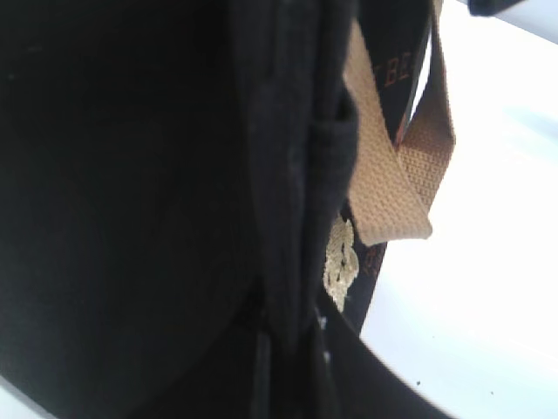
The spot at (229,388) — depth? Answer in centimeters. Roughly 6.8 cm
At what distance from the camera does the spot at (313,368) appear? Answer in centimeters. Roughly 7.4 cm
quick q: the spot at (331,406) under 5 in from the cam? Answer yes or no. Yes
